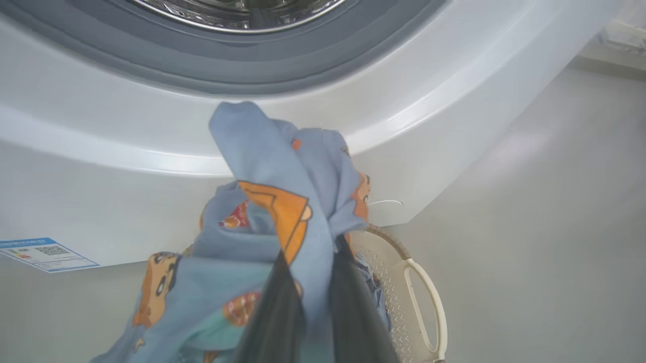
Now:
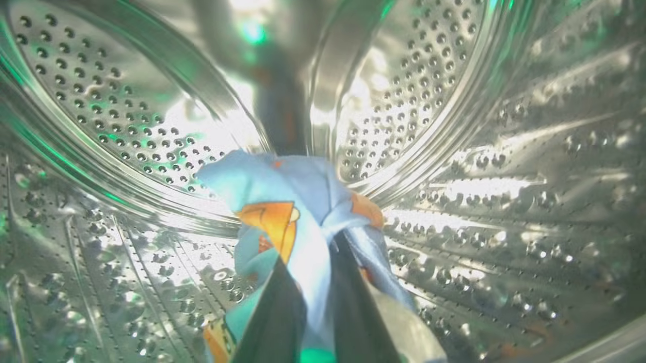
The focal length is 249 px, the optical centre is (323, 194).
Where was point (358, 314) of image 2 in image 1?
on the gripper
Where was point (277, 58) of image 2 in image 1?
out of view
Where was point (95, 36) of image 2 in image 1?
out of view
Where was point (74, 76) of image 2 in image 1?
out of view
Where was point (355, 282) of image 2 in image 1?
on the gripper
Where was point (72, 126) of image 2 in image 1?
out of view
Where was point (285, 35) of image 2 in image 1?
out of view
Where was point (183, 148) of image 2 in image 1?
out of view
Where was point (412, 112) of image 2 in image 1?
out of view
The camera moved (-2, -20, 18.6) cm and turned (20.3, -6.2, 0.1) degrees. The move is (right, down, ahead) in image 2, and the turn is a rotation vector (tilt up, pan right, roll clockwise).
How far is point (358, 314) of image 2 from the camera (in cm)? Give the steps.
Same point in image 1: it moves with the camera, so can't triangulate
Depth by eye ≈ 6.2 cm
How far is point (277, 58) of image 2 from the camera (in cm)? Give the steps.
Same point in image 1: out of view, so can't triangulate
Depth by eye ≈ 23.5 cm
